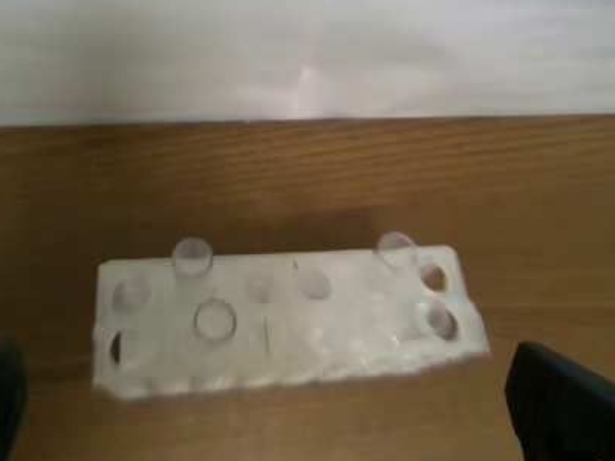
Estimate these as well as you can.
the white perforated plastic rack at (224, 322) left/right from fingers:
0.9 inches to the left
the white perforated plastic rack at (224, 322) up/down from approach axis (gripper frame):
3.3 inches down
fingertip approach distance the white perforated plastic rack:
4.3 inches
